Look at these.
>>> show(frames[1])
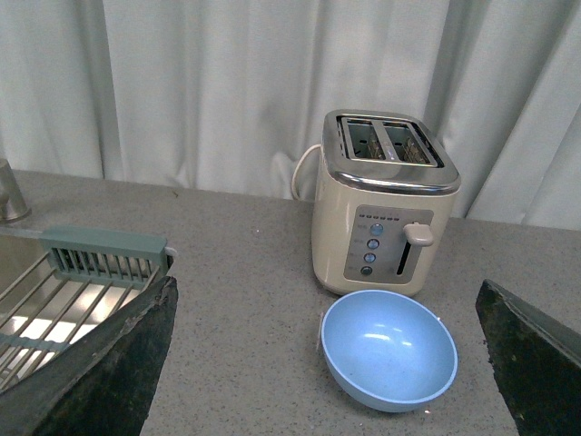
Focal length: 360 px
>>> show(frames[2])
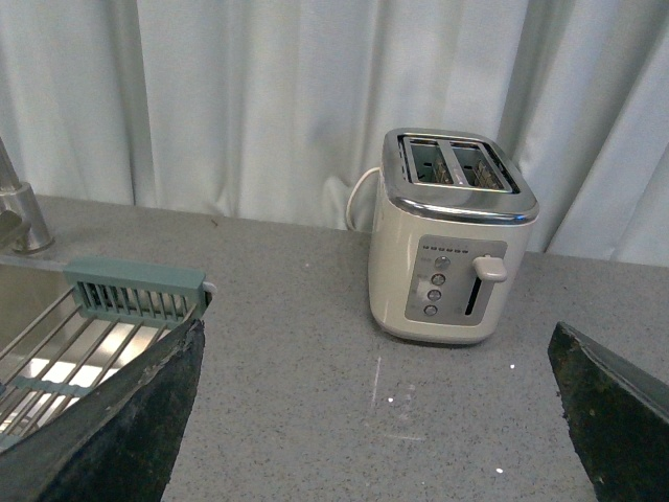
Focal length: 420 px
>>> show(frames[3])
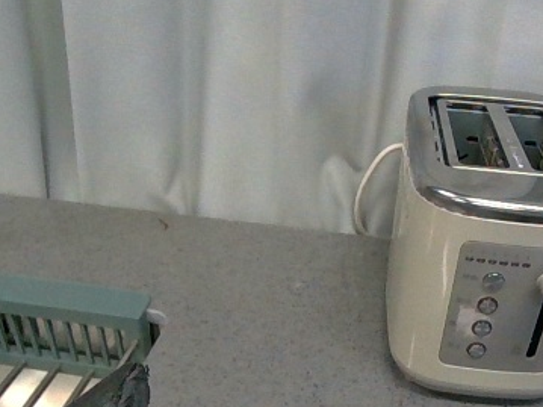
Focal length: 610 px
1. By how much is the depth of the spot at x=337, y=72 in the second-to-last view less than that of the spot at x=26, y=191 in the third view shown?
7.2 in
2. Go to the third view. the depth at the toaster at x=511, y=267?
about 15.0 in
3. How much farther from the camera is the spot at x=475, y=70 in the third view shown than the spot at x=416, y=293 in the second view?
6.0 in
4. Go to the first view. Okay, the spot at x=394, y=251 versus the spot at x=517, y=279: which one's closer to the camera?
the spot at x=394, y=251
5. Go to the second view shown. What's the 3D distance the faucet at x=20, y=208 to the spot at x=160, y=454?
about 24.0 in
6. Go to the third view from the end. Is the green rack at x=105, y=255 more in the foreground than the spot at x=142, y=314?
no
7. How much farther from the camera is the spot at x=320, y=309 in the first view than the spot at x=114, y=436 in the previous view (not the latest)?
15.6 in
